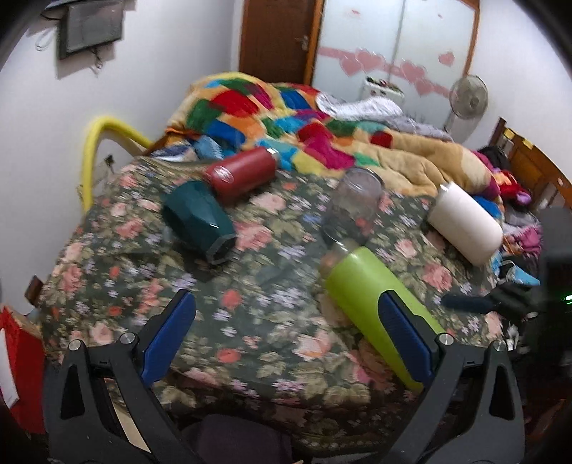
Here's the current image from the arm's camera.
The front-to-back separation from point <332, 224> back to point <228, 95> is 0.359 m.
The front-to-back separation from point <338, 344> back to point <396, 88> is 1.206 m.
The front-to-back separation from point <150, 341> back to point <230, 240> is 0.158 m.
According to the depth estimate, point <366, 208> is 0.241 m from the camera.
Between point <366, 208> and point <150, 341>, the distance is 0.238 m.
